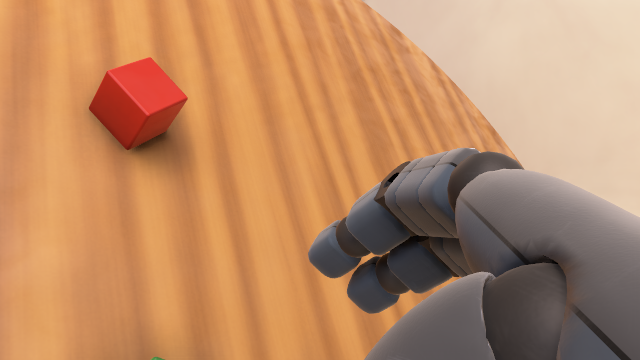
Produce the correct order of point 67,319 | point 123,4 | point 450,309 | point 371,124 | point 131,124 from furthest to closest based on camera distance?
point 371,124 → point 123,4 → point 131,124 → point 67,319 → point 450,309

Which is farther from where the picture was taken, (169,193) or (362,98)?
(362,98)

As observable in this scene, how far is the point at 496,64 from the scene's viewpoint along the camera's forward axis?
1128 mm

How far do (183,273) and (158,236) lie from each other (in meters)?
0.030

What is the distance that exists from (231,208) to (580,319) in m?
0.352

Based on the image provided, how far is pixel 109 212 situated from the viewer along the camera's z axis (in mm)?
334

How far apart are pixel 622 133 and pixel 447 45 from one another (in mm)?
458

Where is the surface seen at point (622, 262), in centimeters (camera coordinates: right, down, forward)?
(3.6, 1.0, 6.2)

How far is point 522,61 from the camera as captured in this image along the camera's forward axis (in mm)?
1082

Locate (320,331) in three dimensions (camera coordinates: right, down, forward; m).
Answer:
(0.000, 0.113, 0.385)

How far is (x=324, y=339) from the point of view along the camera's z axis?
0.383 meters

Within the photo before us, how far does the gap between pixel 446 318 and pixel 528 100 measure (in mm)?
1089

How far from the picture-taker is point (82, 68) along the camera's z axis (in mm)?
386

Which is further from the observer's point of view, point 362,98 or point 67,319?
point 362,98

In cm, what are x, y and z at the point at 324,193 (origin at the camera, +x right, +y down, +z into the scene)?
(0.4, 1.2, 47.6)

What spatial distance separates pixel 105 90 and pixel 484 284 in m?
0.330

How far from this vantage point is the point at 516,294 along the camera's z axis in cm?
6.9

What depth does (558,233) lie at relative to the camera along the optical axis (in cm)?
7.4

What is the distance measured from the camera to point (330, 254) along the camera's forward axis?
17.3 cm

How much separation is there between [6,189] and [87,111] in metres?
0.087

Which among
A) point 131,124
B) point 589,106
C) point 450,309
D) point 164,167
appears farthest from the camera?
point 589,106

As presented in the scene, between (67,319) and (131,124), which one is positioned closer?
(67,319)

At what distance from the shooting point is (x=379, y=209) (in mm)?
156
